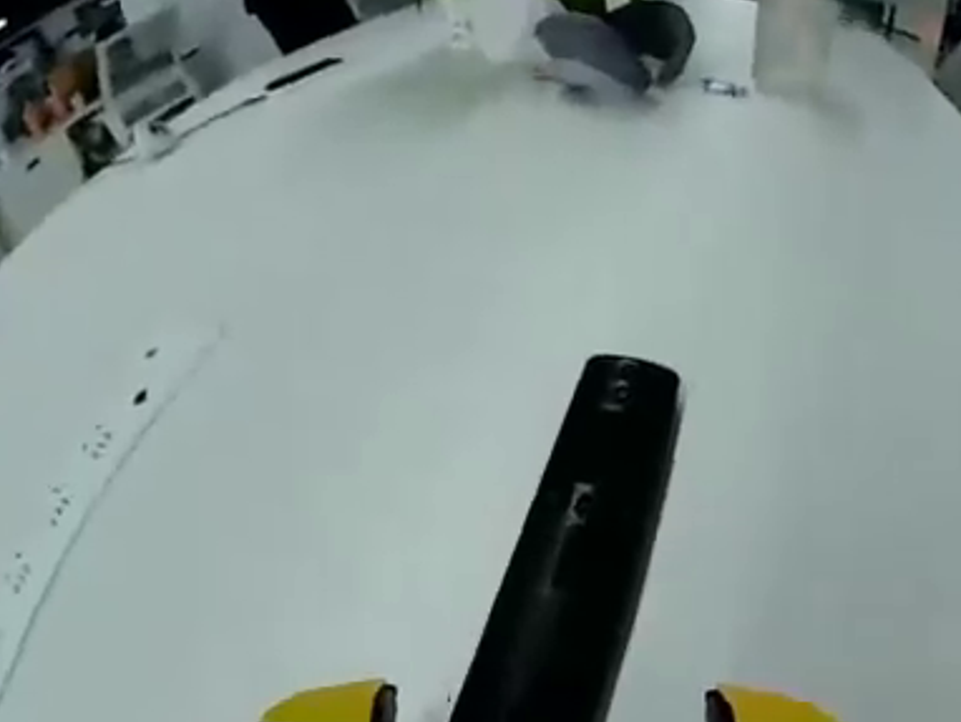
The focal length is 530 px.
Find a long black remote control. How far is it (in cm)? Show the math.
Pixel: (572, 567)
Opposite edges: (516, 548), (641, 596)
Size in pixels = sqrt((641 - 516)^2 + (596 - 548)^2) = 134 px
Real size ≈ 4.1 cm
Distance from the camera = focal length * real size / size in pixels = 530 * 4.1 / 134 = 16.2 cm
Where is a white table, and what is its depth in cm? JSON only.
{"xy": [280, 381], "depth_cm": 22.3}
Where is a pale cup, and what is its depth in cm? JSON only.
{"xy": [798, 28], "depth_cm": 37.3}
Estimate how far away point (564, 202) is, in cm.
30.2
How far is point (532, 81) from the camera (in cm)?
45.1
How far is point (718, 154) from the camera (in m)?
0.347
